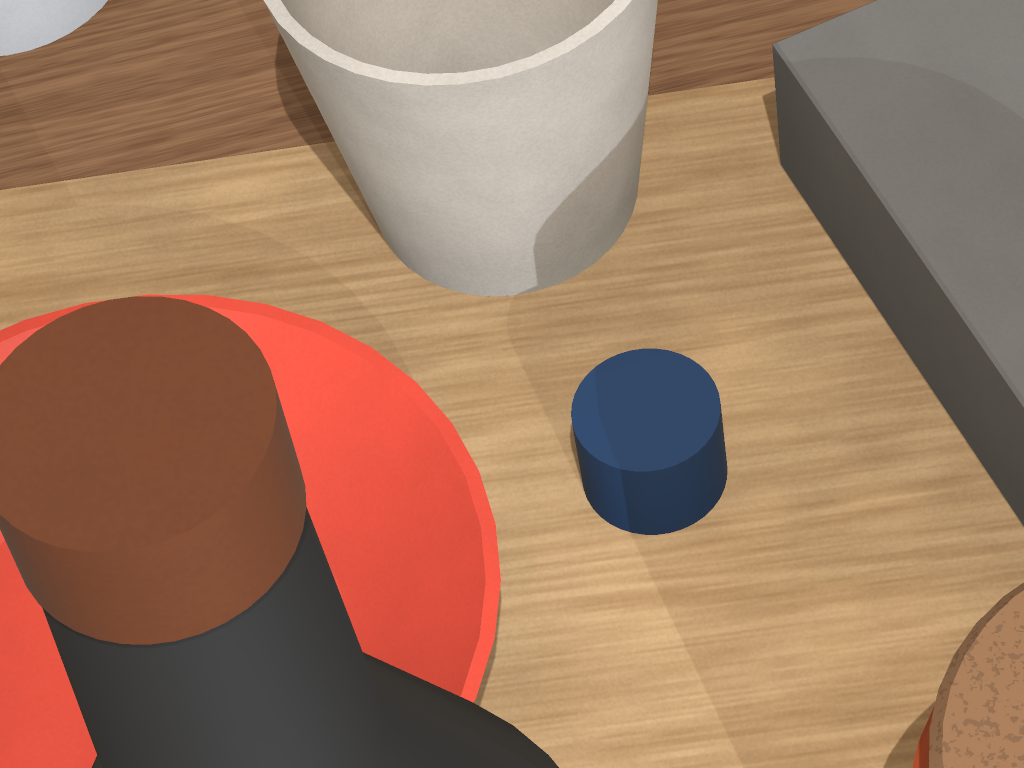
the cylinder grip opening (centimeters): 3
